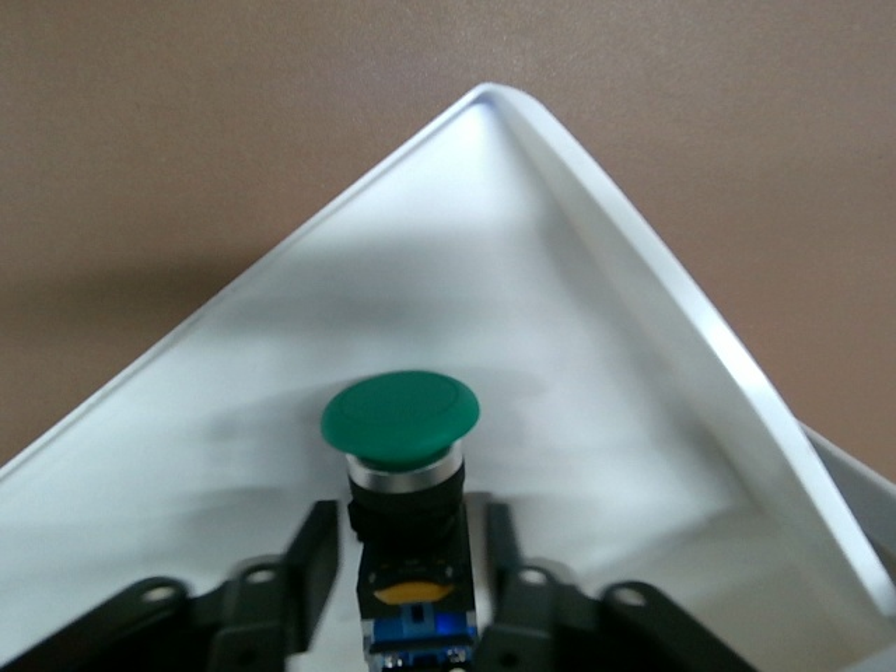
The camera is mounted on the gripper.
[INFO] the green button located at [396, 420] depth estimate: 13.3 centimetres
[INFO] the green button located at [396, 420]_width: 3.9 centimetres
